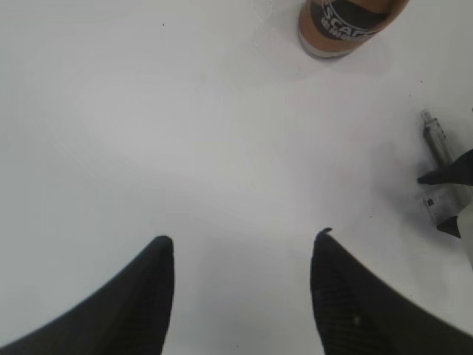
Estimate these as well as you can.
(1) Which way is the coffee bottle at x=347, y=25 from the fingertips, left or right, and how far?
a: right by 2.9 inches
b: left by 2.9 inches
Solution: a
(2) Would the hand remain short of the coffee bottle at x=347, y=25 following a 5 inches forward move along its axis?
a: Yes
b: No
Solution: a
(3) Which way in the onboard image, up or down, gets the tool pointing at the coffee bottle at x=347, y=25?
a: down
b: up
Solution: b
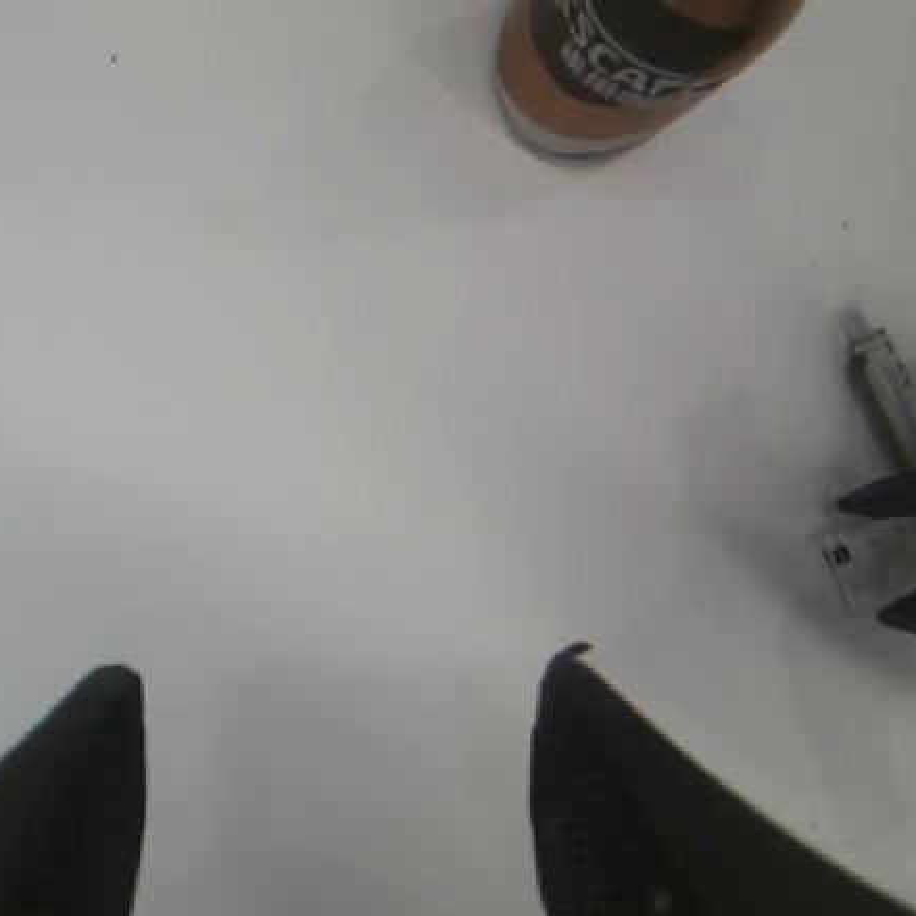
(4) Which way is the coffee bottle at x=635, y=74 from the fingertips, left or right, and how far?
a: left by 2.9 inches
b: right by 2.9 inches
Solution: b
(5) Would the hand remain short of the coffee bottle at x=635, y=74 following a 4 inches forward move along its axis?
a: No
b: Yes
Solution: b
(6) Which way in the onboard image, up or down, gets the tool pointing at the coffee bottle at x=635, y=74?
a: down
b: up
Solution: b
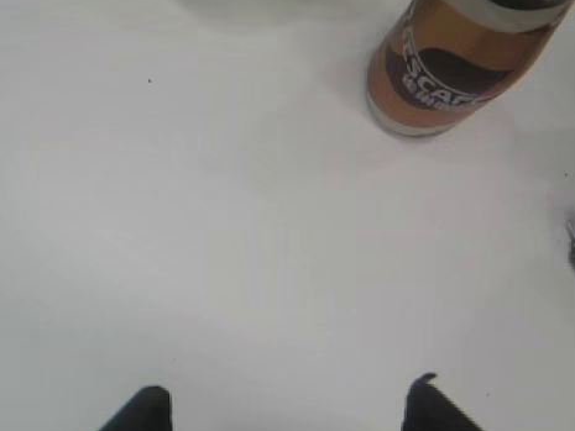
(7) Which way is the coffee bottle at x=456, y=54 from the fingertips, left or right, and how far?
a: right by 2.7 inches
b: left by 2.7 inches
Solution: a
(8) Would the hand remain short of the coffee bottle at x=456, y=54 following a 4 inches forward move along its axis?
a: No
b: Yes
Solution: b
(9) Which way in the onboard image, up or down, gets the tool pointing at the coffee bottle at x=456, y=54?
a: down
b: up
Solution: b
